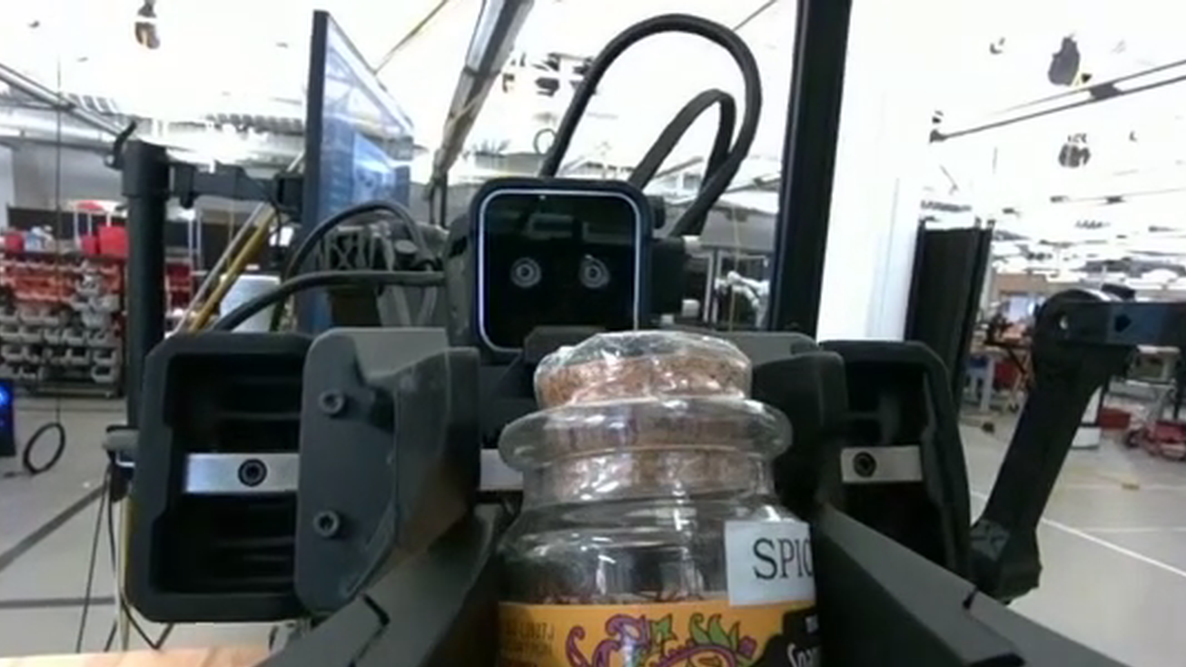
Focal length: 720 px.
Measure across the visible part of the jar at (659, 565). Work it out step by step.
Actual span ≈ 3.7 cm
Opposite edges: (503, 565), (811, 565)
Apparent span = 811 − 503 = 308 px
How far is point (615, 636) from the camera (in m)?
0.08
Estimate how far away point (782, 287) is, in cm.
59.8
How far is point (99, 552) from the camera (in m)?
2.98
